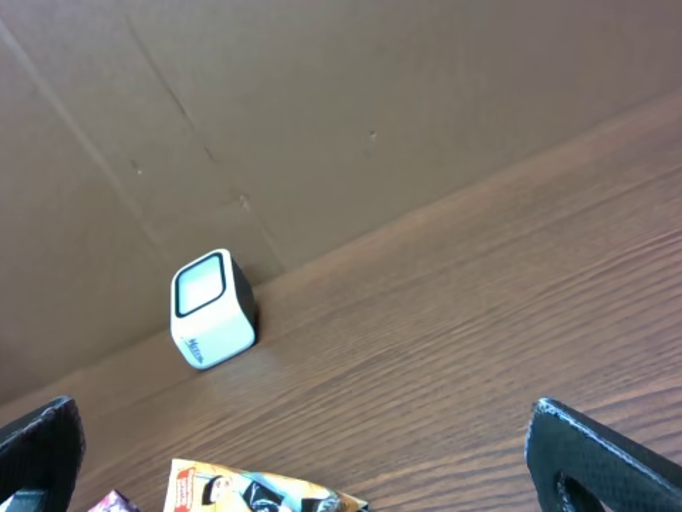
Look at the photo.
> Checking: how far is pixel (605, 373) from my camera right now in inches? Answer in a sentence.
It's roughly 11.7 inches from the lens.
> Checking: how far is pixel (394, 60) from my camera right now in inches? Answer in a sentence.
It's roughly 21.7 inches from the lens.
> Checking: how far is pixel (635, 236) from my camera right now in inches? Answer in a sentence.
It's roughly 15.2 inches from the lens.
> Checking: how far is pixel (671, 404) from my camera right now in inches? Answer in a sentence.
It's roughly 10.4 inches from the lens.
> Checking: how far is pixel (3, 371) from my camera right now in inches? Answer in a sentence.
It's roughly 29.5 inches from the lens.
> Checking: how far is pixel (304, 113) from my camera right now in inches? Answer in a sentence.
It's roughly 22.6 inches from the lens.
